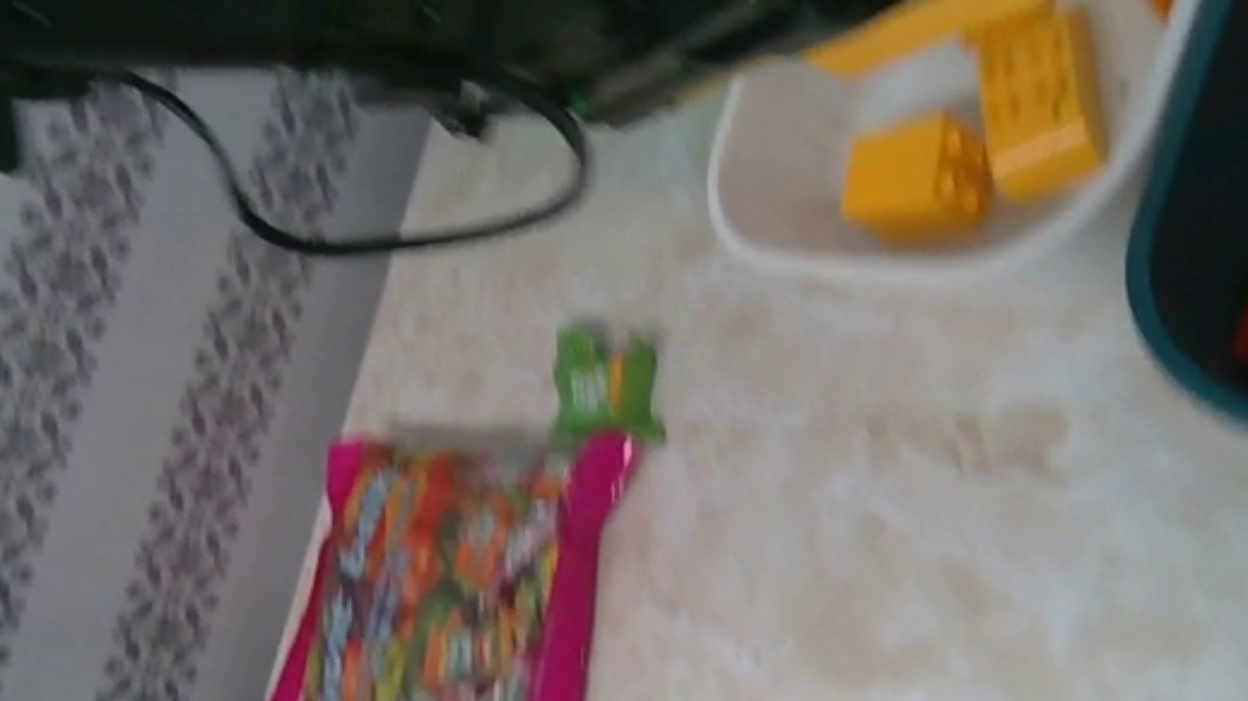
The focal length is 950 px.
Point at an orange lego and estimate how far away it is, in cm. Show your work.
Position in the image: (1044, 131)
Opposite edges: (1029, 17), (1052, 191)
Span in the image = sqrt((1052 - 1029)^2 + (191 - 17)^2) = 176 px
Physical span: about 6.2 cm
Distance from the camera = focal length * physical span / span in the image = 950 * 6.2 / 176 = 33.5 cm
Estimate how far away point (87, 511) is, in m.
0.68
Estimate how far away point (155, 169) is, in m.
0.67
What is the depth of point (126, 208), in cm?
66.2
